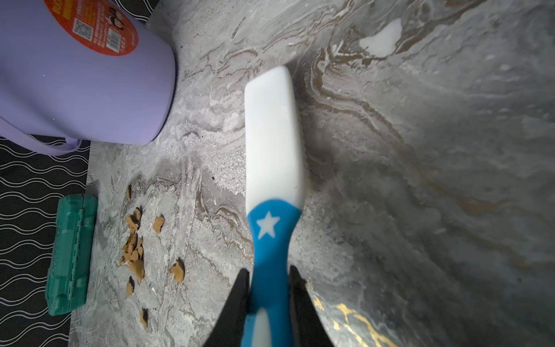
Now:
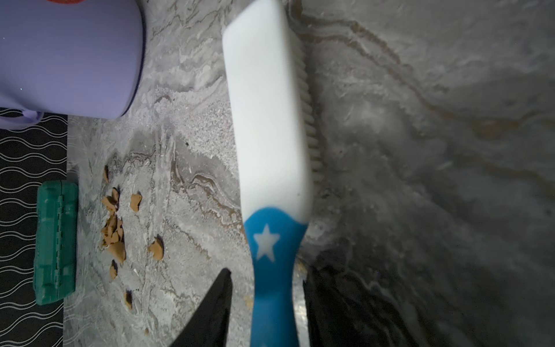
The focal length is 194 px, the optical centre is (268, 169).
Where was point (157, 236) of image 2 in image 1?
[178, 259]
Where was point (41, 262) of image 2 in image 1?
[57, 273]
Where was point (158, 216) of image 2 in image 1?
[181, 240]
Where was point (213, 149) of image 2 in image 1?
[238, 186]
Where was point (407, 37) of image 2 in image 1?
[409, 123]
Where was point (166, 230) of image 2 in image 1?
[188, 254]
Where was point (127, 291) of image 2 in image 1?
[144, 309]
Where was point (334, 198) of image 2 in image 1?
[348, 245]
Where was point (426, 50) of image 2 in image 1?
[423, 136]
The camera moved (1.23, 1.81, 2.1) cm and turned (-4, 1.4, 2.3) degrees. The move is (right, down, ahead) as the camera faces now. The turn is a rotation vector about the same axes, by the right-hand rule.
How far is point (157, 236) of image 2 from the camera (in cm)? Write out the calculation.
Match in image 1: (178, 259)
Lens distortion: small, but non-square pixels can throw off triangulation
Depth by eye ≈ 20.3 cm
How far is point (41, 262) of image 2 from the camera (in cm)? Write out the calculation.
Match in image 1: (57, 273)
Lens distortion: small, but non-square pixels can throw off triangulation
Depth by eye ≈ 40.4 cm
